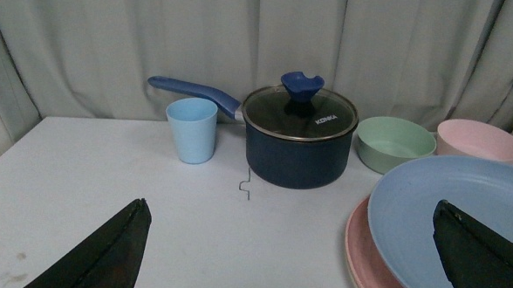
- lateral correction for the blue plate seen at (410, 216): Right.
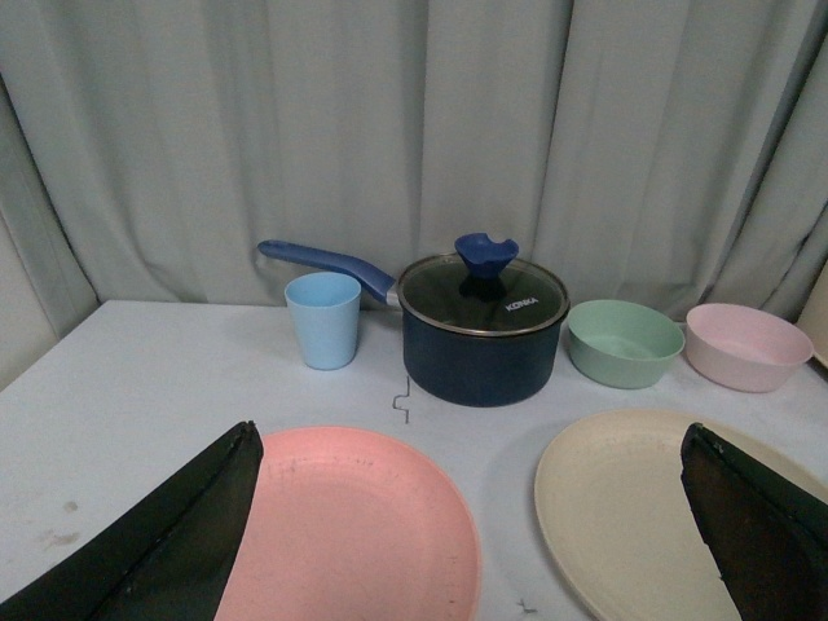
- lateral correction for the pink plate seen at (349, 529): Left.
